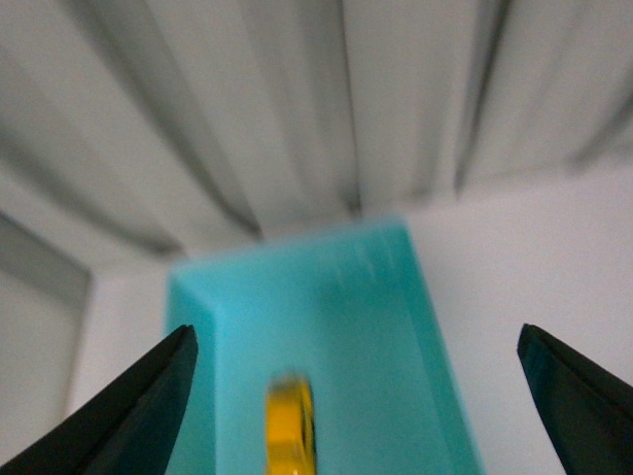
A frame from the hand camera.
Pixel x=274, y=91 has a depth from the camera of 31.7 centimetres.
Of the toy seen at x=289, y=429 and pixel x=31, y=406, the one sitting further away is pixel x=31, y=406.
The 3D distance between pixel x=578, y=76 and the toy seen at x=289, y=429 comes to 39.9 centimetres.
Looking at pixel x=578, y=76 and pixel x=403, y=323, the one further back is pixel x=403, y=323.
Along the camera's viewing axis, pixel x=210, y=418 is 40.3 centimetres out.
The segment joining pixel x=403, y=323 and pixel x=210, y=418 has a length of 21.9 centimetres.
